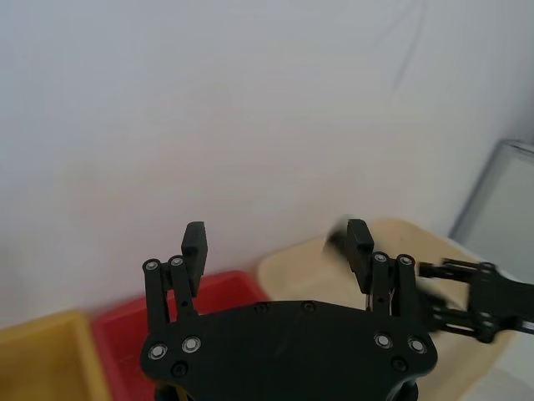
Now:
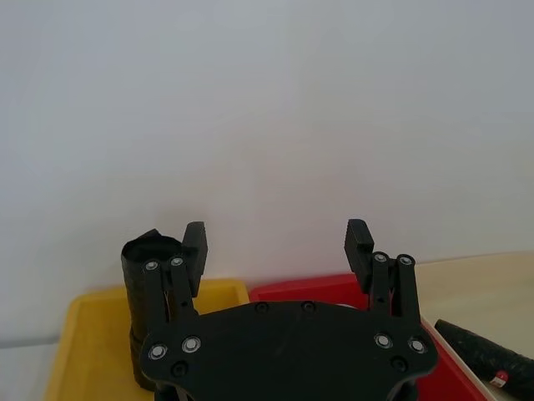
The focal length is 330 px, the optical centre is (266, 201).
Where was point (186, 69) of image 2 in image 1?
out of view
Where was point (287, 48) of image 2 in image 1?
[85, 26]
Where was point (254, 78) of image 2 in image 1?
[44, 63]
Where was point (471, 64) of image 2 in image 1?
[299, 56]
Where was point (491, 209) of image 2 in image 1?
[332, 192]
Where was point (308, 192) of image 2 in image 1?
[142, 197]
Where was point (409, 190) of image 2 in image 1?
[255, 183]
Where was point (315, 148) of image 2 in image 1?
[143, 147]
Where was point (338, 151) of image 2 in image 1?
[171, 149]
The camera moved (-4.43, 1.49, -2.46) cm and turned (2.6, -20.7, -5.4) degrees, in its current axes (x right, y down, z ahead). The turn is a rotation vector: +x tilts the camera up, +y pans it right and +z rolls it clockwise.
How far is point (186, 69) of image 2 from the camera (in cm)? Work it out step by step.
Same point in image 1: out of view, so can't triangulate
Estimated depth ~ 27.6 cm
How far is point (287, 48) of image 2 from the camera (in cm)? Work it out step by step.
Same point in image 1: (85, 26)
Lens distortion: small
Without the rotation = (85, 26) rotated by (-2.6, 20.7, 5.4) degrees = (235, 53)
Parallax in x = 235 - 287 = -52 px
Pixels from centre = 235 - 266 = -31 px
Depth = (focal length * move right - pixels from centre * move ahead) / parallax = (330 * (-4.43) - (-31) * (-2.46)) / (-52) = (-1461.9 - 76.26) / (-52) = -1538.16 / (-52) = 29.6 cm
